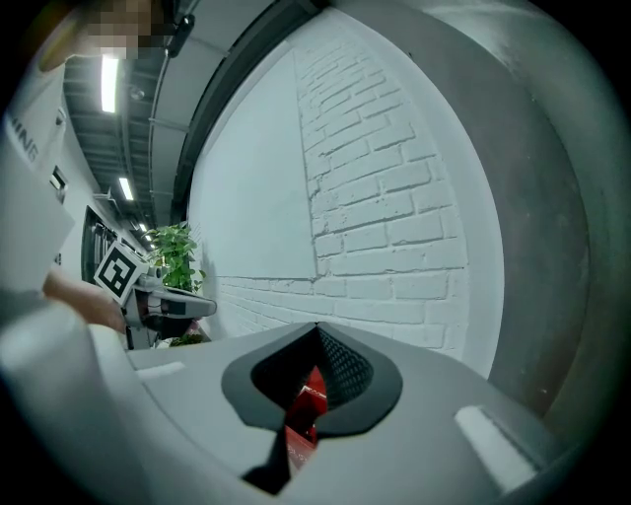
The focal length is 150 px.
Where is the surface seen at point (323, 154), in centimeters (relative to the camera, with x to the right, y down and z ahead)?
(2.1, -29.4, 41.1)

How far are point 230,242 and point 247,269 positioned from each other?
273mm

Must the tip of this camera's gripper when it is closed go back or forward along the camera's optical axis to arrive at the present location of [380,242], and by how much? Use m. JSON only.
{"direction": "forward", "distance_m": 0.221}

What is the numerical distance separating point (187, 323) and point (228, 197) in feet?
2.98

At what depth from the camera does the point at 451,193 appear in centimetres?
22.7

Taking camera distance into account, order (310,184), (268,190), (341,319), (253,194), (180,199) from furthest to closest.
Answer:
(180,199) → (253,194) → (268,190) → (310,184) → (341,319)

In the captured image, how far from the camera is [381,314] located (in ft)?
1.07

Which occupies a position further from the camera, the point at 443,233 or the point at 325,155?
the point at 325,155

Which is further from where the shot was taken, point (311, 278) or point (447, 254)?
point (311, 278)

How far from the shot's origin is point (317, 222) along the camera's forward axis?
1.422ft

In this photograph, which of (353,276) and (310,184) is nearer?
(353,276)

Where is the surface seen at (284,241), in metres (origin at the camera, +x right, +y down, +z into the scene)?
(-0.116, -0.032, 0.526)

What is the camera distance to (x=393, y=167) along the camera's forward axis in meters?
0.29

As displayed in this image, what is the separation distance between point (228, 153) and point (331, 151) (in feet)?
3.33

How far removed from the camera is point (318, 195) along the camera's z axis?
430 mm

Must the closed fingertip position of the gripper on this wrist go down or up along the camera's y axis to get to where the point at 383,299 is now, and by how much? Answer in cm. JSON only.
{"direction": "down", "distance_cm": 6.3}

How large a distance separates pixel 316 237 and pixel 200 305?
33.2 cm

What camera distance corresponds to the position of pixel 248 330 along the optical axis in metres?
0.75

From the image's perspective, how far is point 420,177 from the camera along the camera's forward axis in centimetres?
26.2

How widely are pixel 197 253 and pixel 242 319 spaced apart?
1354mm

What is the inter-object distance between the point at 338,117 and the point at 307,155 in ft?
0.52

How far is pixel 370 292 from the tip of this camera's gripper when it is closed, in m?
0.28

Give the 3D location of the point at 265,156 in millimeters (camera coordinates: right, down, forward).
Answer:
(-236, -434, 603)

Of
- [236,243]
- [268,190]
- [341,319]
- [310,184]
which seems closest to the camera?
[341,319]

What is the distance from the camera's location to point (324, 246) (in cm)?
42.3

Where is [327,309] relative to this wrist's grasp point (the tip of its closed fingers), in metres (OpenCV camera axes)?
(0.039, 0.122, 0.315)

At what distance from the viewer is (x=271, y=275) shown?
0.58 m
